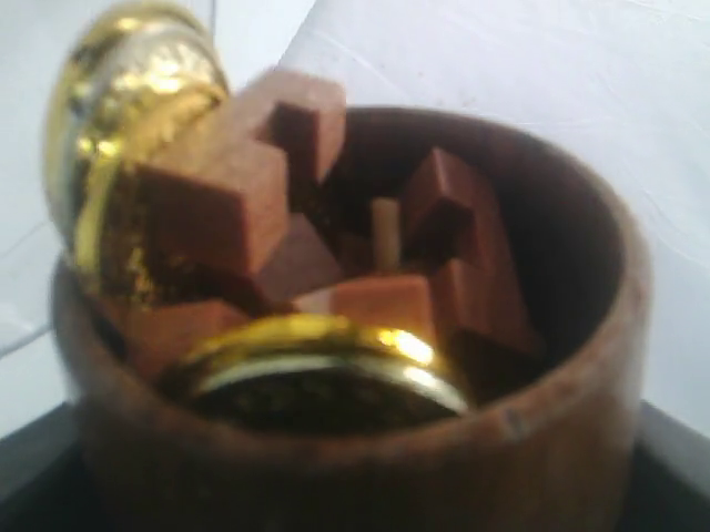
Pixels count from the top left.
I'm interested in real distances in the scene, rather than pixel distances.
Say how far the point at (671, 330) is from the point at (241, 51). Roughly is fine. About 45 cm
Distance, the point at (391, 57) to the point at (221, 24)? Roughly is fine. About 28 cm
how far away is the point at (221, 24) from the camera in this shot
Roughly is fine. About 42 cm
Can you tell how far the point at (671, 330) is from the camera? Roughly is fine. About 50 cm
How far from the camera would you say the point at (391, 57) is? Roughly is fine. About 65 cm
